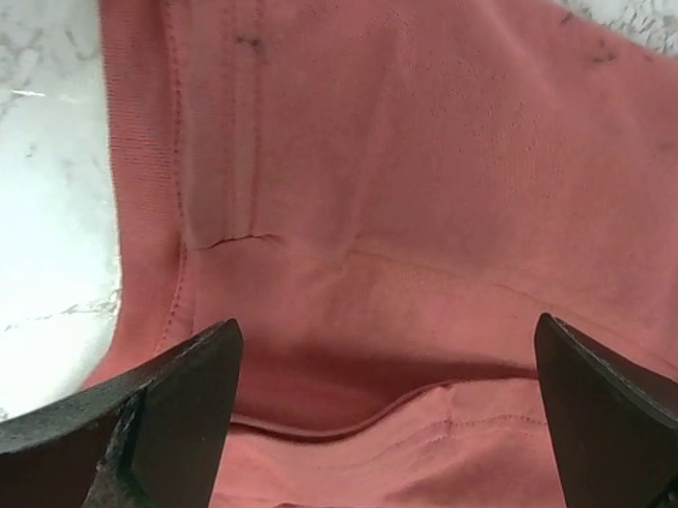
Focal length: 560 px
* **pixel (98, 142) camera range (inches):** 6.4
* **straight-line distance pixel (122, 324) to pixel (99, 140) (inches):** 2.1
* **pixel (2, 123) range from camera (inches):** 6.3
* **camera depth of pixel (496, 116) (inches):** 6.0
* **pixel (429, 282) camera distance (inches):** 6.7
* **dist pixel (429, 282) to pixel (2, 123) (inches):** 5.0
